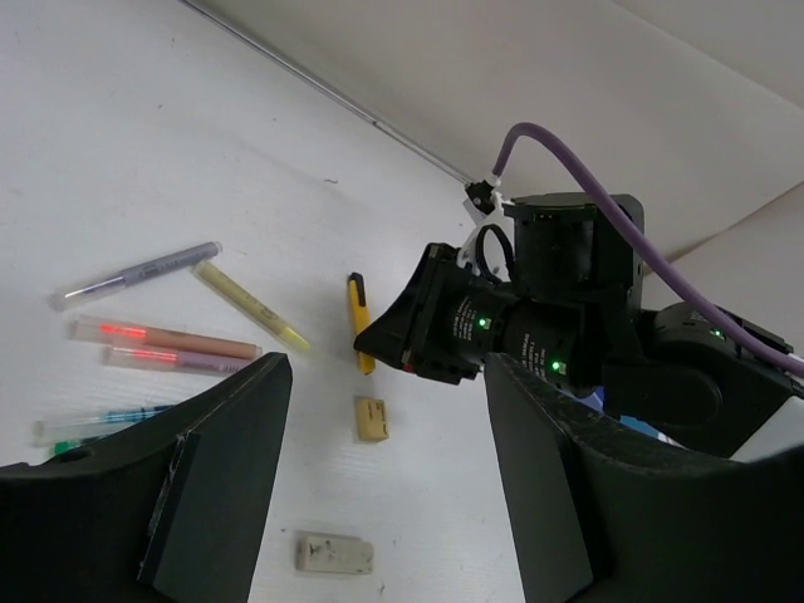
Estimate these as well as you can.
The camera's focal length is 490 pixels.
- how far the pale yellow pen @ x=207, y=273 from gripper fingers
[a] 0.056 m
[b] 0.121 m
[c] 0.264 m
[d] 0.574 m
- [c]
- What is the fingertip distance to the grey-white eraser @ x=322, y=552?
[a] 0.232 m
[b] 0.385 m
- [a]
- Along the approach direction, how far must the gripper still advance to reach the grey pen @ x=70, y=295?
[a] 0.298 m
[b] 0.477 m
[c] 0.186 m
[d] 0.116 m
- [d]
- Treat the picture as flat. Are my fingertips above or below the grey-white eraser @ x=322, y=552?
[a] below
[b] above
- [b]
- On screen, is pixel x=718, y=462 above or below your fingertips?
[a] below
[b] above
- [a]
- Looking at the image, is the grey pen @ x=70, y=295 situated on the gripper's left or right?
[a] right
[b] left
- [b]
